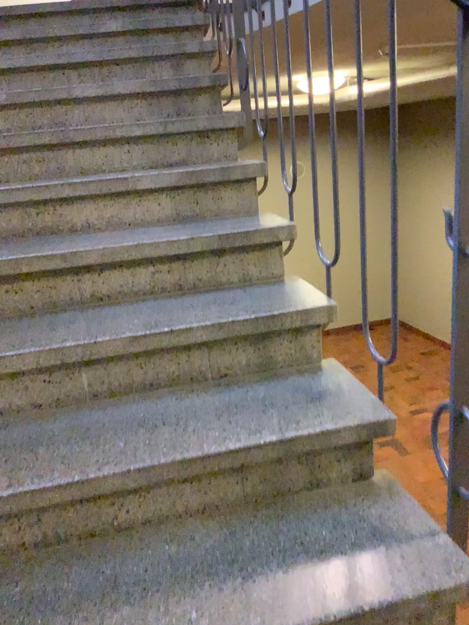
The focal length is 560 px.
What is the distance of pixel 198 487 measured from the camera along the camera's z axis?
1.17m

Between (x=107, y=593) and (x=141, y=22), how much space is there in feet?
8.41

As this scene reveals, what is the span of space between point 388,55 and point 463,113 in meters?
0.57

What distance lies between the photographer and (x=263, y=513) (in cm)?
117

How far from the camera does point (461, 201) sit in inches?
34.9

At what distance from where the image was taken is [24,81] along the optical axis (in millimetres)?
2371

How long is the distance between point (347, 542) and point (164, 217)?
3.91 ft

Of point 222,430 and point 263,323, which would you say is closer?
point 222,430

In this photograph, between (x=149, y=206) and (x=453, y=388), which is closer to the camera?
(x=453, y=388)

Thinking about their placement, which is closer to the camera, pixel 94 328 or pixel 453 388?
pixel 453 388

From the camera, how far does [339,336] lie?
1520 mm

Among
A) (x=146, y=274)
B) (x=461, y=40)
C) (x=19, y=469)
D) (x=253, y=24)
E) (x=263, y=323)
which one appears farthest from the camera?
(x=253, y=24)

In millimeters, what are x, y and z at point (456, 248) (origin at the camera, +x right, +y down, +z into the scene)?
(366, -106, 911)

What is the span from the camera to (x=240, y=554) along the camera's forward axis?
106 cm

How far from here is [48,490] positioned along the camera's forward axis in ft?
3.51

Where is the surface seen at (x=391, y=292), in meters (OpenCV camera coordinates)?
(0.35, -0.04, 1.23)

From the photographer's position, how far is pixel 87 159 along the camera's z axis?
6.82ft

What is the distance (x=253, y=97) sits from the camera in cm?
194

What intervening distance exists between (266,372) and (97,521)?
54cm

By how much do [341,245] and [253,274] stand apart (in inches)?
13.8

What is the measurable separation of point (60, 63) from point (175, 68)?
556mm

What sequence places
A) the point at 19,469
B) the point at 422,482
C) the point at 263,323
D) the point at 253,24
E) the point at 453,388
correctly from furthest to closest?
1. the point at 253,24
2. the point at 263,323
3. the point at 422,482
4. the point at 19,469
5. the point at 453,388

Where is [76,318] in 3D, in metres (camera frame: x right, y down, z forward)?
(-0.42, 0.02, 1.49)
